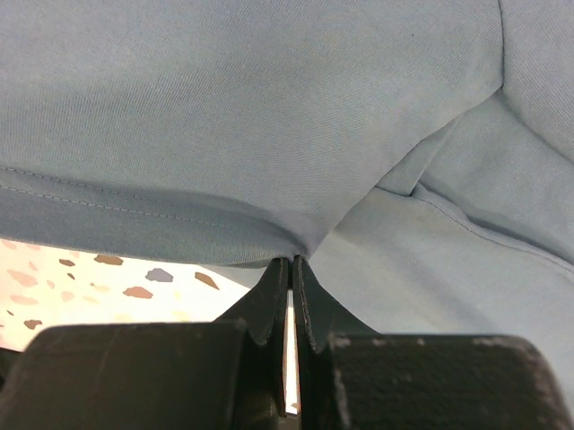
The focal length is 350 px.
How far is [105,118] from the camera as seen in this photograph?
13.4 centimetres

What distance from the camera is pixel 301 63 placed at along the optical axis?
12.1 centimetres

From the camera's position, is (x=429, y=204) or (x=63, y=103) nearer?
(x=63, y=103)

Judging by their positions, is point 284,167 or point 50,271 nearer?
point 284,167

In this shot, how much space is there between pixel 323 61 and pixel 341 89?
0.038 ft

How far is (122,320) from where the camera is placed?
254mm

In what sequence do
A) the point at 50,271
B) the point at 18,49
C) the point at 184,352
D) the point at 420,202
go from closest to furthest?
the point at 184,352 < the point at 18,49 < the point at 420,202 < the point at 50,271

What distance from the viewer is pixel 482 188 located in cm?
15.7

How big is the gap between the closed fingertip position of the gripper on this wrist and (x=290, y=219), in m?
0.020

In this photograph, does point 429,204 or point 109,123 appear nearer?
point 109,123

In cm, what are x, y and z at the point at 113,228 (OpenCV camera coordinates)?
(-7.5, 0.3, 14.6)

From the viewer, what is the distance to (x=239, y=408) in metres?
0.037

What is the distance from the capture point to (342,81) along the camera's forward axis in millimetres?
124

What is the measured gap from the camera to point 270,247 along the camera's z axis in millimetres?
157

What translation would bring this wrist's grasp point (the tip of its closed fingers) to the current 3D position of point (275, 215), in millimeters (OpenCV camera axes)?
(-7, -20, 7)

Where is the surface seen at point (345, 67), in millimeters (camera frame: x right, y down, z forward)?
(18, -53, 122)

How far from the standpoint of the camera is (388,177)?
153 mm

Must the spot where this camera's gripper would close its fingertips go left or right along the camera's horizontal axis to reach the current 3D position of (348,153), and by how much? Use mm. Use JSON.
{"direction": "right", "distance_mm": 23}

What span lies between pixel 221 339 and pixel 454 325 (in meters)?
0.209

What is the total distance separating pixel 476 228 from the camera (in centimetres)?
16.5

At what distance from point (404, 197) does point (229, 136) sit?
8.1cm

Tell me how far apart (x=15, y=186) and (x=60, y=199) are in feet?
0.055

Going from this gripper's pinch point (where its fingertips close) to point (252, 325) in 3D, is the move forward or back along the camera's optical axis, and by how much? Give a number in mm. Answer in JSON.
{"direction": "back", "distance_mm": 73}

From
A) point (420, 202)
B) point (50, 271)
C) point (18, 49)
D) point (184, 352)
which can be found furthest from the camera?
point (50, 271)

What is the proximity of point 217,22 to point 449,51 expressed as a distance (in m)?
0.078

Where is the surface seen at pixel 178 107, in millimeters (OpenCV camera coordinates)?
(-43, -42, 131)
